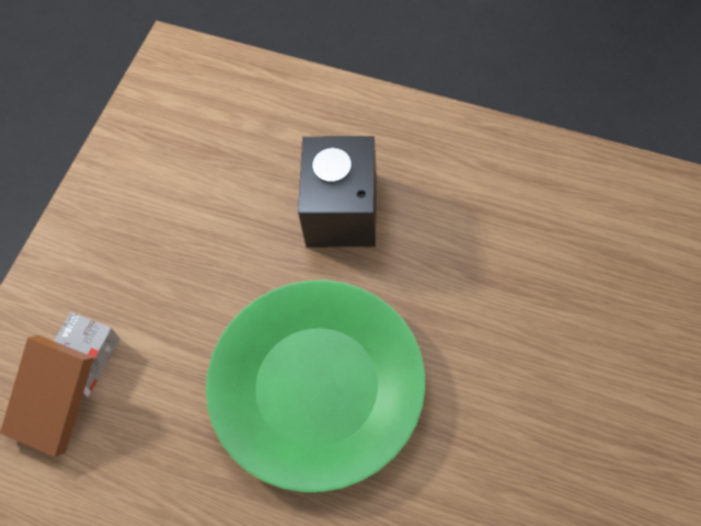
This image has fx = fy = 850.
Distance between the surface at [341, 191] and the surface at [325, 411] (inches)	7.7
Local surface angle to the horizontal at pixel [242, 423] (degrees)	23
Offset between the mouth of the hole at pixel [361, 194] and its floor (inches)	0.3
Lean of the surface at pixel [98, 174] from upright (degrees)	90
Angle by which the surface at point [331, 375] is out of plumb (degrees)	90
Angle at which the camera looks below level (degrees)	64
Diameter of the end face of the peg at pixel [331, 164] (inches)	1.3
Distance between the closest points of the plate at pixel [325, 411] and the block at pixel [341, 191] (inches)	1.7
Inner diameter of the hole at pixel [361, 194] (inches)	0.3
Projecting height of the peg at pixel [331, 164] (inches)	0.3
